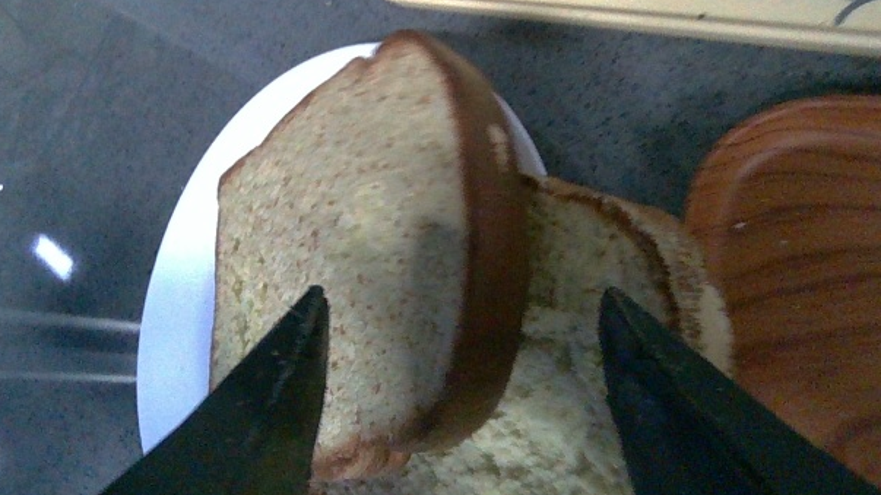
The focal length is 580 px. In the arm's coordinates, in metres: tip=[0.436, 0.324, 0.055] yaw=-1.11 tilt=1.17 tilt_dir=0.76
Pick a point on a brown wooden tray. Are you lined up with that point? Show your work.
Brown wooden tray: pixel (785, 196)
Spot straight below the gripper: (547, 352)
Gap right in the picture ≈ 0.054 m
Gap up in the picture ≈ 0.041 m
Picture right, in the arm's axes = (cos(yaw), sin(yaw)) = (cos(-1.11), sin(-1.11)) = (0.445, -0.896)
Picture up, in the arm's axes = (-sin(yaw), cos(yaw)) = (0.896, 0.445)
Move = gap right · picture right + gap up · picture up = 0.054 · (0.445, -0.896) + 0.041 · (0.896, 0.445) = (0.061, -0.030) m
New position = tip + move = (0.436, 0.324) + (0.061, -0.030) = (0.497, 0.294) m
Distance to move = √(0.061² + (-0.030)²) = 0.068 m
Lined up (within 0.02 m)? 0.068 ≥ 0.02, so no
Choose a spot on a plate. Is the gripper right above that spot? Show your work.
Plate: pixel (174, 340)
Spot straight below the gripper: (547, 352)
Gap right in the picture ≈ -0.196 m
Gap up in the picture ≈ 0.040 m
Picture right, in the arm's axes = (cos(yaw), sin(yaw)) = (cos(-1.11), sin(-1.11)) = (0.445, -0.896)
Picture up, in the arm's axes = (-sin(yaw), cos(yaw)) = (0.896, 0.445)
Move = gap right · picture right + gap up · picture up = -0.196 · (0.445, -0.896) + 0.040 · (0.896, 0.445) = (-0.051, 0.193) m
New position = tip + move = (0.436, 0.324) + (-0.051, 0.193) = (0.385, 0.517) m
Distance to move = √((-0.051)² + 0.193²) = 0.200 m
Lined up (within 0.02 m)? 0.200 ≥ 0.02, so no
